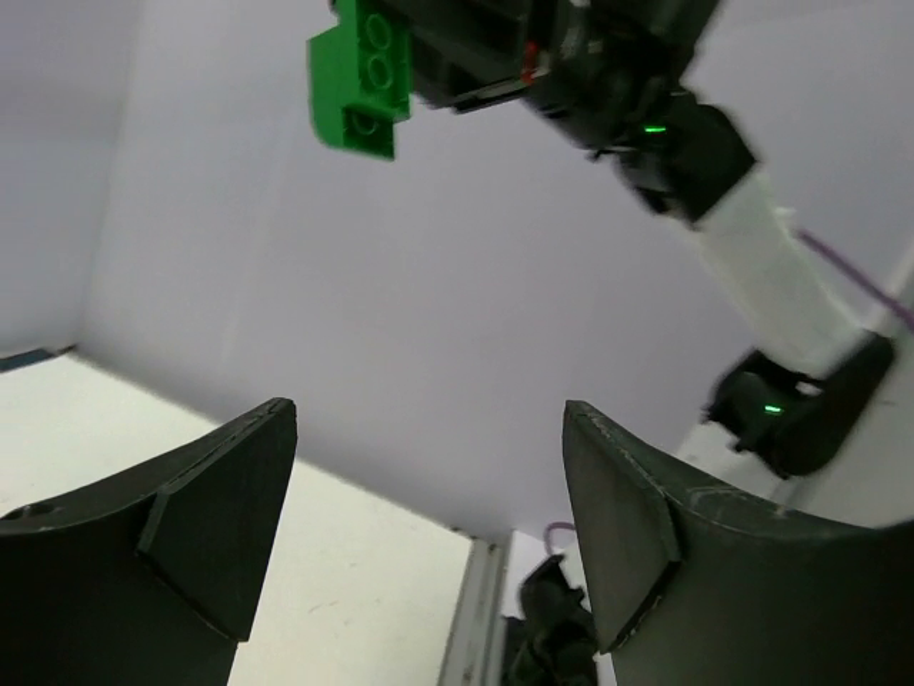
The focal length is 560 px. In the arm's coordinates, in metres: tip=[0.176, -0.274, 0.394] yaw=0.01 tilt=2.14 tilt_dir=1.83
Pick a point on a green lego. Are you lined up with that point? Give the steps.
Green lego: pixel (360, 60)
Where the gripper would land if lowered straight down: below the picture
Gap right in the picture ≈ -0.064 m
Gap up in the picture ≈ 0.098 m
Picture right, in the arm's axes = (cos(yaw), sin(yaw)) = (cos(0.01), sin(0.01)) = (1.000, 0.010)
Picture up, in the arm's axes = (-sin(yaw), cos(yaw)) = (-0.010, 1.000)
Move = gap right × picture right + gap up × picture up = -0.064 × (1.000, 0.010) + 0.098 × (-0.010, 1.000) = (-0.065, 0.097) m
Goal = tip + move = (0.176, -0.274) + (-0.065, 0.097) = (0.111, -0.177) m
Distance to move = √((-0.065)² + 0.097²) = 0.117 m
Lined up (within 0.02 m)? 0.117 ≥ 0.02, so no
